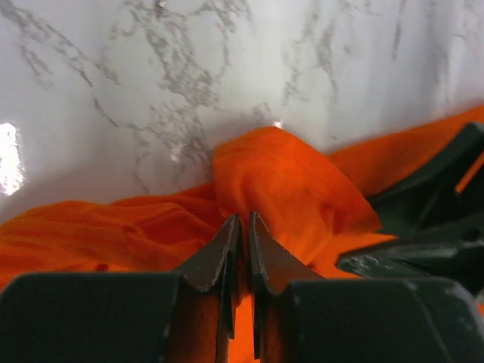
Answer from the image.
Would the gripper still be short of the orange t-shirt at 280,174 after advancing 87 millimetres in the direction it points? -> No
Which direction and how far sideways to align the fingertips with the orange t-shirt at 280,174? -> Right: 22 millimetres
